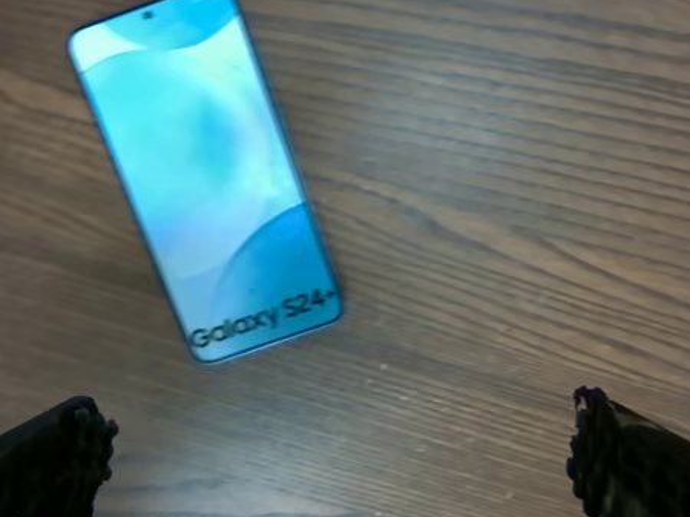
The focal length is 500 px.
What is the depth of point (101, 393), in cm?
23.9
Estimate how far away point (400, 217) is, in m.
0.234
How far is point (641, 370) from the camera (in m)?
0.252
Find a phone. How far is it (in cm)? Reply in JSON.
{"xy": [164, 59], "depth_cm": 21.0}
